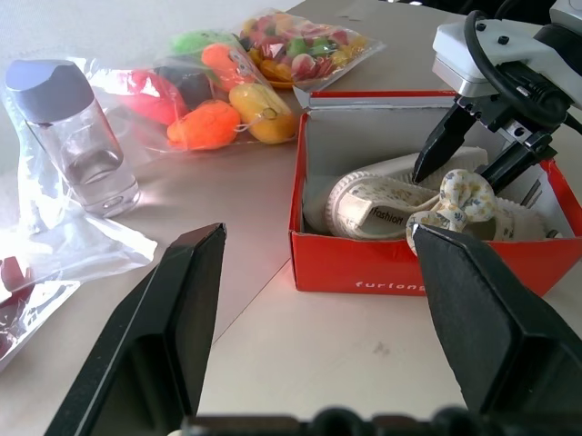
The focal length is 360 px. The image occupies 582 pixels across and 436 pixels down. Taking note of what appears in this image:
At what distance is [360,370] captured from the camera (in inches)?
9.33

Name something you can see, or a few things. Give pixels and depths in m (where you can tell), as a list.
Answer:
- red shoebox (400,267)
- shoes (409,204): 0.245 m

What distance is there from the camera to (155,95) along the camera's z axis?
0.341 meters

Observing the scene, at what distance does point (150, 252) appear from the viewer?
0.296 meters

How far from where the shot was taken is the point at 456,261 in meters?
0.080

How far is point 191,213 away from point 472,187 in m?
0.237

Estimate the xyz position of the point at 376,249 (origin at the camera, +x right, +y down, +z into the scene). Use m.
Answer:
(0.053, 0.019, 0.225)

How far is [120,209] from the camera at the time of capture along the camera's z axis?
32.1 centimetres

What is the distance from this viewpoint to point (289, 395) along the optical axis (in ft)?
0.751

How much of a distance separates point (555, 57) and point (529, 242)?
0.104 metres

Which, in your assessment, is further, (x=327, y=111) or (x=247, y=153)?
(x=247, y=153)

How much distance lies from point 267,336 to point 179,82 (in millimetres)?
280

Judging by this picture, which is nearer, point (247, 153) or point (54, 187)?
point (54, 187)

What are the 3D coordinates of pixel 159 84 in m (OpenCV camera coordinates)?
(-0.129, -0.131, 0.342)

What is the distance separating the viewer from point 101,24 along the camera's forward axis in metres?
0.499

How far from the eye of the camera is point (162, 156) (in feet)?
1.197

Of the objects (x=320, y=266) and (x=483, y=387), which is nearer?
(x=483, y=387)

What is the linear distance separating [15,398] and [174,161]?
0.241 meters
